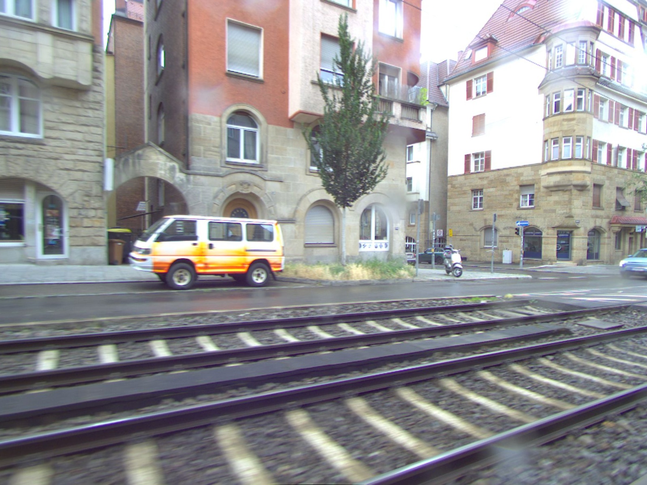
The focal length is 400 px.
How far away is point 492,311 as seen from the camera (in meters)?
9.31

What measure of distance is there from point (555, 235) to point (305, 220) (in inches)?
1078

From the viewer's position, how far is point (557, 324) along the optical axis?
7.15 m

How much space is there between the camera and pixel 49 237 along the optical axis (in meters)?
13.4

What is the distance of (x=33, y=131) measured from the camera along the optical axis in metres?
12.8

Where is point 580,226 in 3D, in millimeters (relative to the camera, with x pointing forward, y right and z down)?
(30110, 19276, -1182)

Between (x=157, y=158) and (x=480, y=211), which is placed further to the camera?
(x=480, y=211)

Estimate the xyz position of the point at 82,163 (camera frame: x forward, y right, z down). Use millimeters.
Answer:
(13237, -8048, -2520)

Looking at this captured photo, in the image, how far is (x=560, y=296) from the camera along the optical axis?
1087 centimetres

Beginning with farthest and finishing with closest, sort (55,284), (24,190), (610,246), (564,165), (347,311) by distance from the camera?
(610,246)
(564,165)
(24,190)
(55,284)
(347,311)

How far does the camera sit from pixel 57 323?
13.2m

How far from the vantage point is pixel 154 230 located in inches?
402

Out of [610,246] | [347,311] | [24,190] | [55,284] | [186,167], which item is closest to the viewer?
[347,311]

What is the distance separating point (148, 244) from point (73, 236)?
495 cm

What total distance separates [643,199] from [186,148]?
31697 mm

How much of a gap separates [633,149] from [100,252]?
137 ft

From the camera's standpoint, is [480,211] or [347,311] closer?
[347,311]

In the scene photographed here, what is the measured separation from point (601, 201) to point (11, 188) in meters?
37.3

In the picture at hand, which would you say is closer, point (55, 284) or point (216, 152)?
point (55, 284)

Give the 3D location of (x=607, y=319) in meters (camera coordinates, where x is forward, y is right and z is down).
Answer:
(8.27, 5.86, 1.52)

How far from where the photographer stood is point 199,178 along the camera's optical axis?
15.3 metres

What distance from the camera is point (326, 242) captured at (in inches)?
741

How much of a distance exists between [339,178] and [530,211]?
77.8ft
